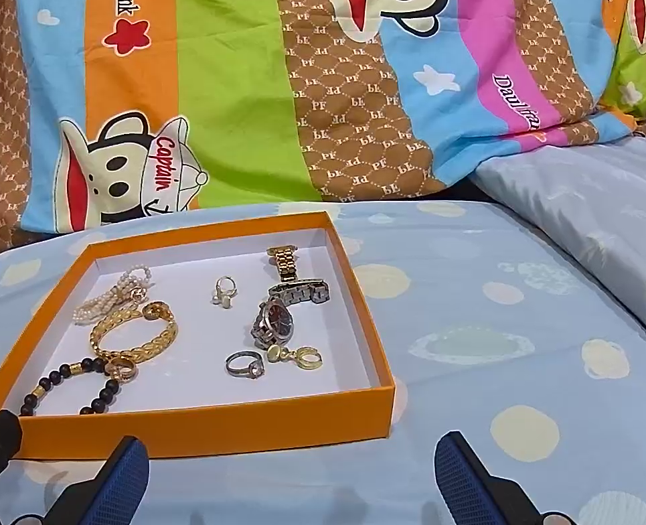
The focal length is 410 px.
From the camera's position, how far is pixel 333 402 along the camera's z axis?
157mm

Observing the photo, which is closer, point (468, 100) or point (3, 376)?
point (3, 376)

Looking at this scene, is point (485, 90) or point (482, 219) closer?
point (482, 219)

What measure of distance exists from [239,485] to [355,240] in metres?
0.241

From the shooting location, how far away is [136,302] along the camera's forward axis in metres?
0.285

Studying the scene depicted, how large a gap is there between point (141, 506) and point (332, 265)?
0.214m

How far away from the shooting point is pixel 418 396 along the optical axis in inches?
7.59

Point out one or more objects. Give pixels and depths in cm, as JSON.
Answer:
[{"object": "orange tray", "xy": [223, 418], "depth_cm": 15.3}]

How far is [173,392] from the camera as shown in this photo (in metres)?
0.203

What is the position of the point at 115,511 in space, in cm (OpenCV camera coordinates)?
(-4.7, 5.6, 7.3)

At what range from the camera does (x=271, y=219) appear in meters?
0.337

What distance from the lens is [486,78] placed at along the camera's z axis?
0.557m

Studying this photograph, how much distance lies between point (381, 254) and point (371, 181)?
15.7 cm

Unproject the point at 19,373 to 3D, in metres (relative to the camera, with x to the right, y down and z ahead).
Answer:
(-0.177, 0.058, 0.189)

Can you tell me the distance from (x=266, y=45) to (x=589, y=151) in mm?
493

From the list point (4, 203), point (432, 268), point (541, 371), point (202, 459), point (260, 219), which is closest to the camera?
point (202, 459)

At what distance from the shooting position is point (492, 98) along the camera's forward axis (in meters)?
0.548

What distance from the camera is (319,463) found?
160 mm
